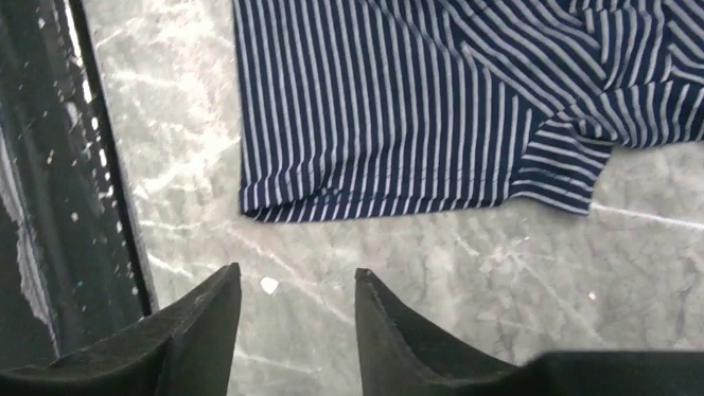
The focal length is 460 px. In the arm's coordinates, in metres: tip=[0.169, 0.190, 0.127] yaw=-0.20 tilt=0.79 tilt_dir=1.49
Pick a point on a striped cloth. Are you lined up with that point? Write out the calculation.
Striped cloth: pixel (449, 86)
Spot straight below the gripper: (330, 235)
Offset right in the picture ≈ 0.065 m
Offset up in the picture ≈ 0.083 m
Picture right, in the arm's axes = (cos(yaw), sin(yaw)) = (cos(-0.20), sin(-0.20)) = (0.980, -0.199)
Picture up, in the arm's axes = (-sin(yaw), cos(yaw)) = (0.199, 0.980)
Move = offset right × picture right + offset up × picture up = 0.065 × (0.980, -0.199) + 0.083 × (0.199, 0.980) = (0.080, 0.068) m
Target = tip + move = (0.169, 0.190) + (0.080, 0.068) = (0.249, 0.258) m
Length of the move = √(0.080² + 0.068²) = 0.105 m
Lined up (within 0.02 m)? 0.105 ≥ 0.02, so no
